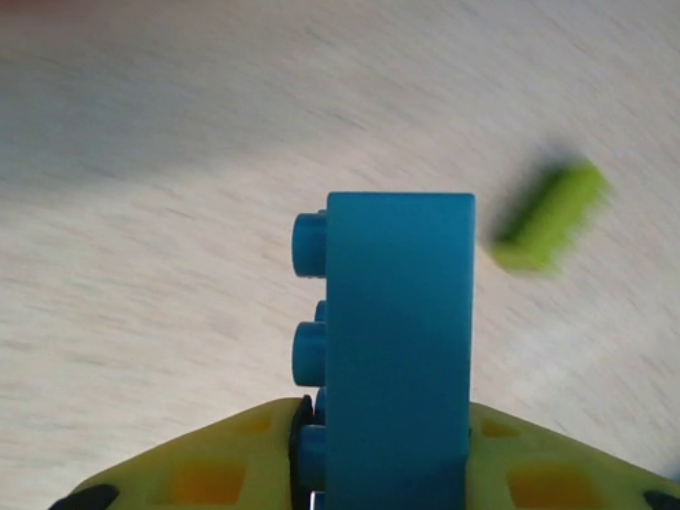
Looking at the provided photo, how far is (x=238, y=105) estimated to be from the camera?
0.237 m

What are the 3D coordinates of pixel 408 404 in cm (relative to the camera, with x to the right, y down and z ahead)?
(0.9, 1.9, 7.0)

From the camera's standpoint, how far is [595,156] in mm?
304

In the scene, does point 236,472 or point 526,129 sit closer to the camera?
point 236,472

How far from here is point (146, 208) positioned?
22.5 cm

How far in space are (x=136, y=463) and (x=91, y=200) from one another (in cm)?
17.2

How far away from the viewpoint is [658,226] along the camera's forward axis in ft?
1.050

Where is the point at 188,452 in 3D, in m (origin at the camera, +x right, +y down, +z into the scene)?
(-0.020, 0.026, 0.072)

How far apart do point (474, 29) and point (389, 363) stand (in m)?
0.256

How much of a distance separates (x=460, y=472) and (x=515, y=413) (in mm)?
235

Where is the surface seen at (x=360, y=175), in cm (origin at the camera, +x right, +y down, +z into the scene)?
(1.0, -3.8, 25.6)

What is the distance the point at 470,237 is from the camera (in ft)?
0.224

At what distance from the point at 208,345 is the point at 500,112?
0.191 m

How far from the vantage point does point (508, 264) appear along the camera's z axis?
10.89 inches

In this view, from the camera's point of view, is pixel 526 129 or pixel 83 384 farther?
pixel 526 129

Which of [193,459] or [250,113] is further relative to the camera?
[250,113]

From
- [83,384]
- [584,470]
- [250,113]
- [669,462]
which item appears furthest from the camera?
[669,462]

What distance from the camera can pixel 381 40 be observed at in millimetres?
260

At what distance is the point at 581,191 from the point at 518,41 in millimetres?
93

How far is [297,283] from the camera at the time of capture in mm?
246

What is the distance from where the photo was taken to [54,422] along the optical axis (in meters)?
0.215

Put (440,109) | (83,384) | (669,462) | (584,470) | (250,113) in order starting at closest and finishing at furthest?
1. (584,470)
2. (83,384)
3. (250,113)
4. (440,109)
5. (669,462)

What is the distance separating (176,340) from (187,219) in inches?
2.01
